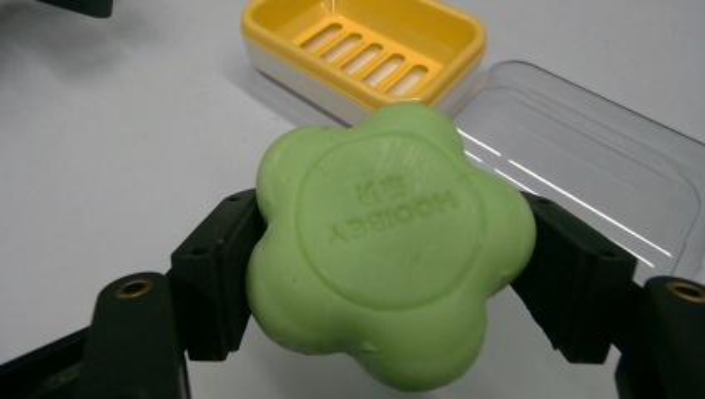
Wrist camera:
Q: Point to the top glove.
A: No top glove in view, so I can't say.
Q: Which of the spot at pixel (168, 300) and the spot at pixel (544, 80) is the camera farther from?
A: The spot at pixel (544, 80) is further away.
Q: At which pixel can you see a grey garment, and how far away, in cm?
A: I don't see a grey garment.
